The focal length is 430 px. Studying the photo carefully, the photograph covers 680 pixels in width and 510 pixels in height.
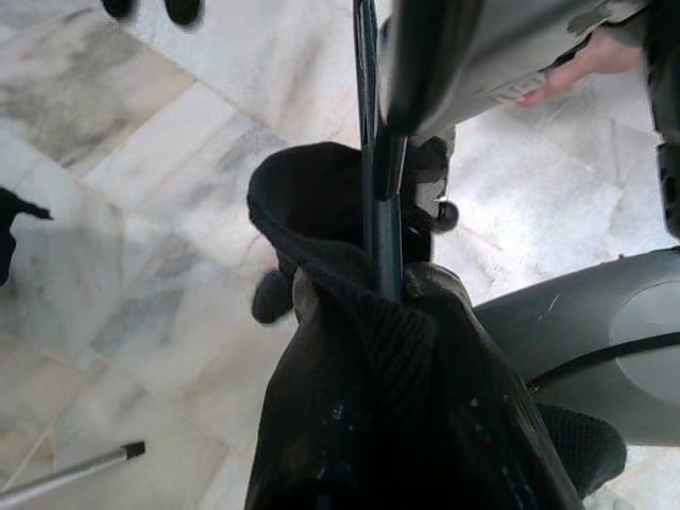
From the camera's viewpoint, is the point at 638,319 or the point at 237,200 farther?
the point at 237,200

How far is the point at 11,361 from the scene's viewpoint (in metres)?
0.82

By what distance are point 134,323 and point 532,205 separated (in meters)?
0.80

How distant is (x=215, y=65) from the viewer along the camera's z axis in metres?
0.90

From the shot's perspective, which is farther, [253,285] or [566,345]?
[253,285]

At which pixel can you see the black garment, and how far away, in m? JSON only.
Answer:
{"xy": [393, 404], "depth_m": 0.056}

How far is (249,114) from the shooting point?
0.88m

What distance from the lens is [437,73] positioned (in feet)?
0.27

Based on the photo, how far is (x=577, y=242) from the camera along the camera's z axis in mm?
824

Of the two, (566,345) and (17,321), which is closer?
(566,345)

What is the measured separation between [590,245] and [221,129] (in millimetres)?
760

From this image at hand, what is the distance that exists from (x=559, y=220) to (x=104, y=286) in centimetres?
88.5

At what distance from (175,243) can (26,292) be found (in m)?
0.31

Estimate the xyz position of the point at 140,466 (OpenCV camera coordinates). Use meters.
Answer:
(-0.363, 0.381, 0.770)

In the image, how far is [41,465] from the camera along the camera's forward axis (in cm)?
78.0

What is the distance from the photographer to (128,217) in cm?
84.5

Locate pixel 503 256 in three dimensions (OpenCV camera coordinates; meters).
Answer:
(0.304, 0.004, 0.820)

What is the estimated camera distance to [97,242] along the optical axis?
0.84m
